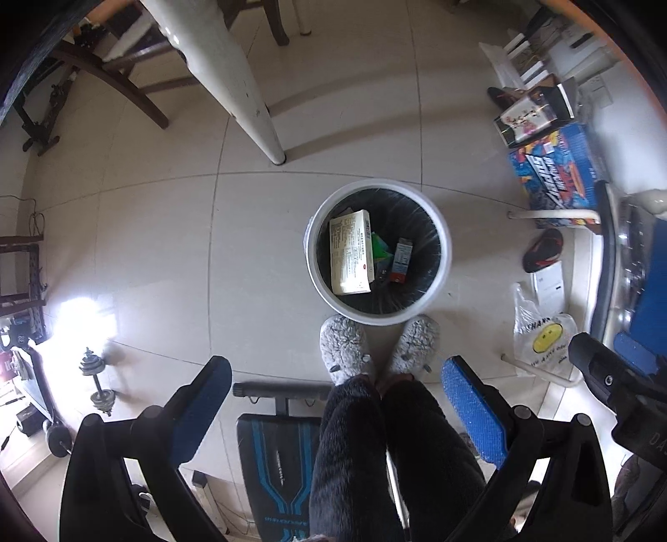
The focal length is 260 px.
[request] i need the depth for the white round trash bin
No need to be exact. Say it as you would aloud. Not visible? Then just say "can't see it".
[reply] Forty-one centimetres
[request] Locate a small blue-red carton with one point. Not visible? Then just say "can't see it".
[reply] [401, 261]
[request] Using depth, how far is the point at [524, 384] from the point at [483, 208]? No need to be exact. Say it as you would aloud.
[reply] Sixty-nine centimetres
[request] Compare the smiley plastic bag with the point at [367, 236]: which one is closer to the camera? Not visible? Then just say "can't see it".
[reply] The point at [367, 236]
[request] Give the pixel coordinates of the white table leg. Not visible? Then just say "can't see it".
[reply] [246, 96]
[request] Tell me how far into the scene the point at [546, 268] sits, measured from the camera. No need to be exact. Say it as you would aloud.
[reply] Sixty-seven centimetres
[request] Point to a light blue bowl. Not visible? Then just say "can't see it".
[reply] can't see it
